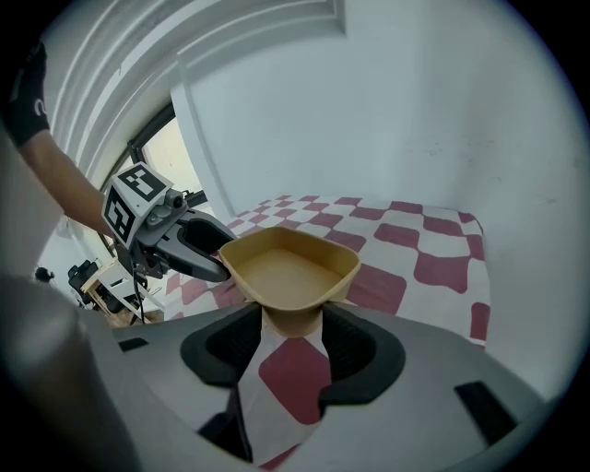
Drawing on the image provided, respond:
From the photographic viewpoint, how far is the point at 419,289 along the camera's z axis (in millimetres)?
137

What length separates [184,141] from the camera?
24.02 inches

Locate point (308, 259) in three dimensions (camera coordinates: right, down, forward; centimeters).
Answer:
(1.8, 3.4, 17.1)

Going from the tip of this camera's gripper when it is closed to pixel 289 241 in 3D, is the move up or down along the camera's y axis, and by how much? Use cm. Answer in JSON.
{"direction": "up", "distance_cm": 4.0}

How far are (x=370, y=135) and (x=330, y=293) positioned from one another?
85.6 centimetres

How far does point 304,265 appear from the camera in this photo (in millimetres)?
165

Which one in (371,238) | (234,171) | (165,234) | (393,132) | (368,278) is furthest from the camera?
(234,171)

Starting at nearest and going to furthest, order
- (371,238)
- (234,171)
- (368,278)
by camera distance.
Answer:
(368,278), (371,238), (234,171)

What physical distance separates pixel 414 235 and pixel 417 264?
0.077 meters

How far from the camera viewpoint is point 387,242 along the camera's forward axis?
22.8cm

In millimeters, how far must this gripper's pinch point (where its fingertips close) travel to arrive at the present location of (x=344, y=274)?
69

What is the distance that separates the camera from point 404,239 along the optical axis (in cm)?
22.0

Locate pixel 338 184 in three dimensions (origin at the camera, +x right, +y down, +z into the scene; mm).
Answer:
(258, -276, 764)

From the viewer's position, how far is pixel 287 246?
0.650 feet

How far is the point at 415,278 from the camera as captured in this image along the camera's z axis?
0.152 metres

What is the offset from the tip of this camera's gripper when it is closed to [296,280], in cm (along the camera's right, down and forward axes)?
(0.9, 0.1, 4.4)

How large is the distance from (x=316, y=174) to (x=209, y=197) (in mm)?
668

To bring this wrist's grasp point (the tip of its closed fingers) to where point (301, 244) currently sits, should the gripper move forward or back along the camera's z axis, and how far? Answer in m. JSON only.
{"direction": "forward", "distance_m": 0.071}

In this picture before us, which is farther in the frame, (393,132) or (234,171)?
(234,171)

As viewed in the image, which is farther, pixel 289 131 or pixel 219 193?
pixel 219 193

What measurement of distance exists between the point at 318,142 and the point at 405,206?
1.834 ft

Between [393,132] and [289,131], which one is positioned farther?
[289,131]

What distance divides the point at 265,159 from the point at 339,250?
2.424 ft

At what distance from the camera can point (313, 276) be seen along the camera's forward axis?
0.492 feet

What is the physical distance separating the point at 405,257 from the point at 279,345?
0.723 feet

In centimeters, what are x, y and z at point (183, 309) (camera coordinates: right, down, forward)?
(-21.4, 15.0, 20.9)

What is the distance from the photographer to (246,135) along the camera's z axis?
2.130ft
